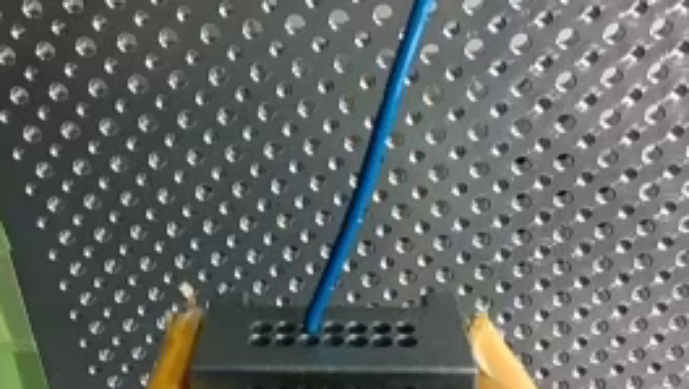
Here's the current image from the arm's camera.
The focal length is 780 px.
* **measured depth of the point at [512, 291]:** 17 inches
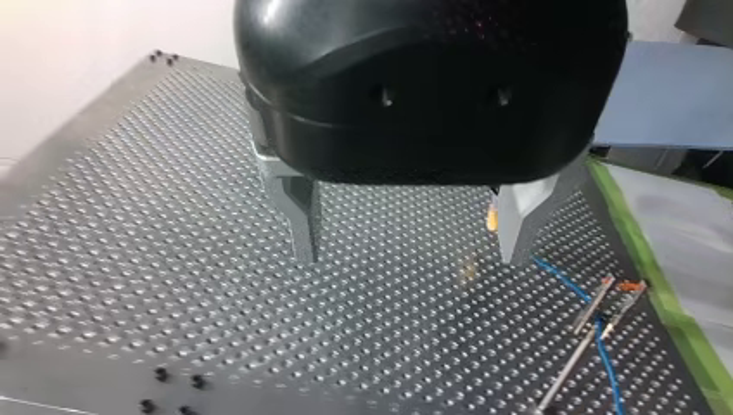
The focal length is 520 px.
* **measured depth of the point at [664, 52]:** 51 inches
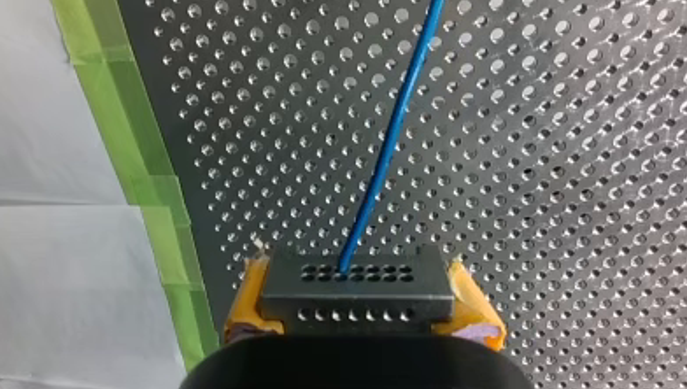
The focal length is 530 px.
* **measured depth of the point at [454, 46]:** 14 inches
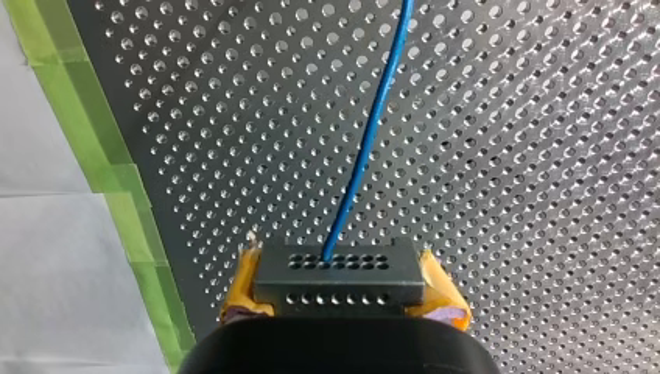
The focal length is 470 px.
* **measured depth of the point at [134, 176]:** 17 inches
